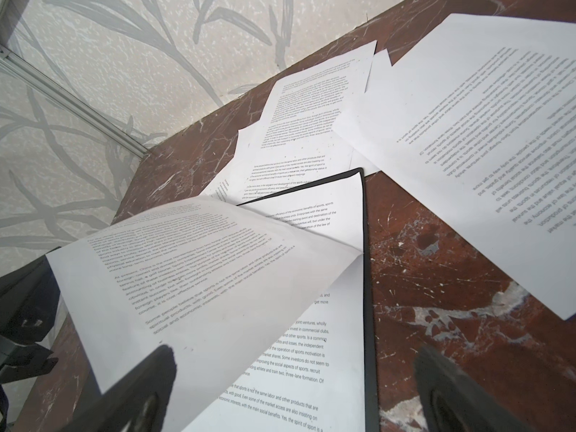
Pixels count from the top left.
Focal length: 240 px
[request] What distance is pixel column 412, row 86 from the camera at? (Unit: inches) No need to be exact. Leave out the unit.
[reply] 12
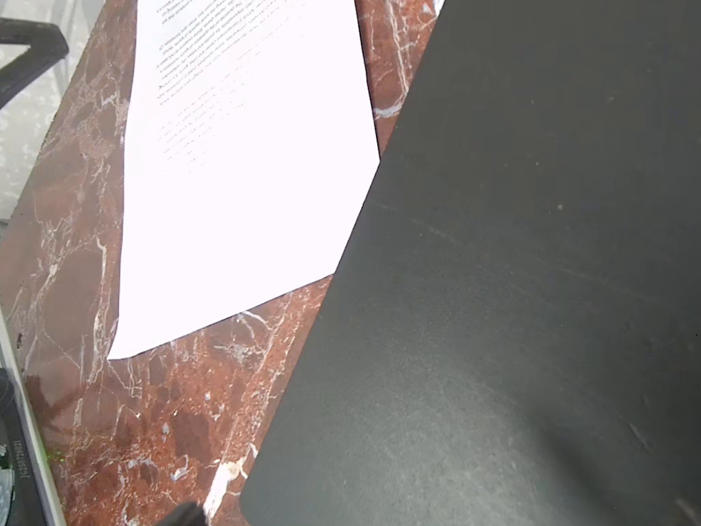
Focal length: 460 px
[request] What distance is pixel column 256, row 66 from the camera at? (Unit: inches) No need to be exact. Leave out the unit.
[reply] 11
